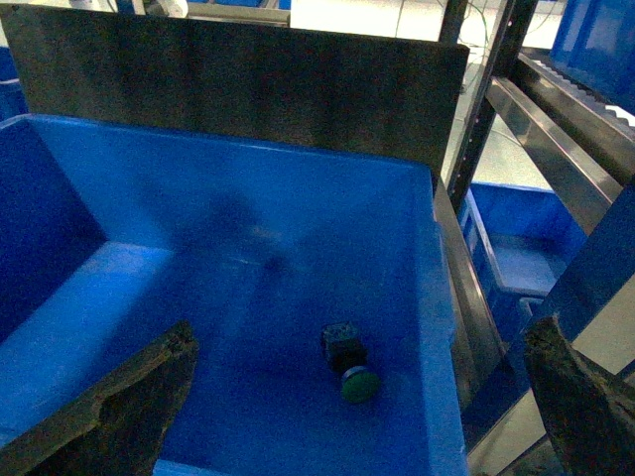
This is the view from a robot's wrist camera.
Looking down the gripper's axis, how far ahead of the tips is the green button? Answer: about 17.0 centimeters
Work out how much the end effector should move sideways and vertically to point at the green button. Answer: 2.1 centimeters to the right; 21.3 centimeters down
